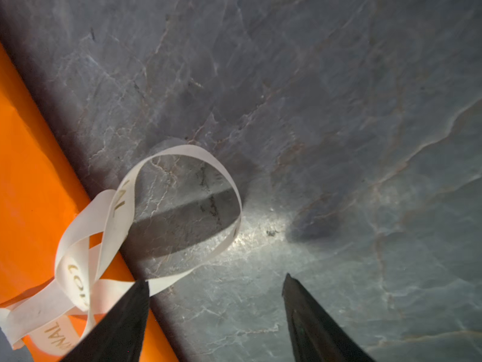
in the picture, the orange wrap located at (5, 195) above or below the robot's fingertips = above
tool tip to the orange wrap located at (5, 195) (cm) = 15.2
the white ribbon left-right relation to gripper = left
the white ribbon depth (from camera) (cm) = 12.5
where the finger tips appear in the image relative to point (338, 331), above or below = above
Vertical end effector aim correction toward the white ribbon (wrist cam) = down
